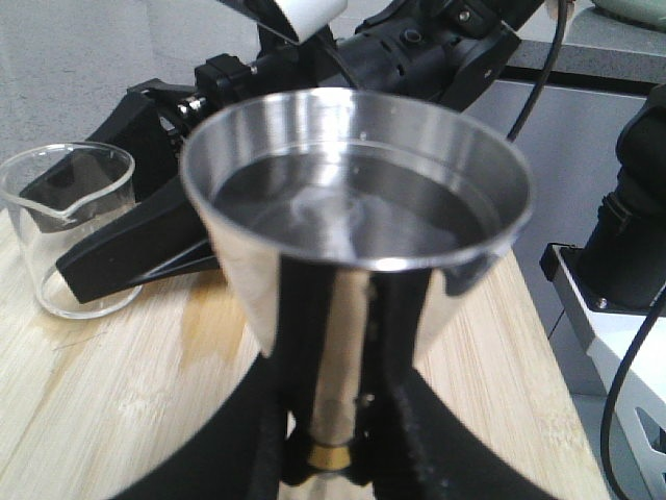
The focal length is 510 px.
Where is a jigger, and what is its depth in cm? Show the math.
Pixel: (355, 208)
Edges: (344, 476), (346, 89)
Span in the image = sqrt((346 - 344)^2 + (476 - 89)^2) = 387 px
Real span ≈ 7.2 cm
Depth = focal length * real span / span in the image = 510 * 7.2 / 387 = 9.5 cm
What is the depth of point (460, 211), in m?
0.097
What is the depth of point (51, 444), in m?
0.175
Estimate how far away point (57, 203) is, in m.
0.213
